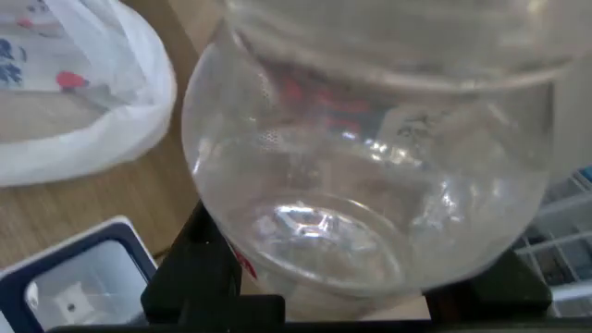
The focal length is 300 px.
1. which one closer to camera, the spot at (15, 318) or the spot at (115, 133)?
The spot at (15, 318)
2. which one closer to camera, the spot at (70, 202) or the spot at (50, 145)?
The spot at (50, 145)
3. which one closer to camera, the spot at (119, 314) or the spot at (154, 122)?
The spot at (119, 314)
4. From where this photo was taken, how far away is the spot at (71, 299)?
22.9 cm
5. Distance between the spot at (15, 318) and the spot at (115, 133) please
16.4 cm
